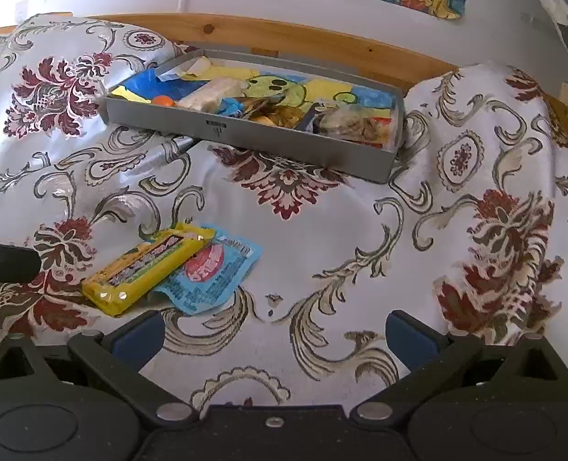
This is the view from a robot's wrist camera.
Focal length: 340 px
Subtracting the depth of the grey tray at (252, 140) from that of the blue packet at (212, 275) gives -86 millimeters.
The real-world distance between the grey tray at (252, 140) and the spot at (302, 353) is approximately 218 millimeters.
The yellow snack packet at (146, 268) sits 232 millimeters from the camera.
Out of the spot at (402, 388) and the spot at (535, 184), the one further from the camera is the spot at (535, 184).
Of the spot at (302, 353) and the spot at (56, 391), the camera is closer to the spot at (56, 391).
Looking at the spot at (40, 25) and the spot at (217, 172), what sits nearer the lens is the spot at (217, 172).
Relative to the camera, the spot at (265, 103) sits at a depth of 364 millimeters.
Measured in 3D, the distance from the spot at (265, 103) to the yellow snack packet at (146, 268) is 229 millimeters.
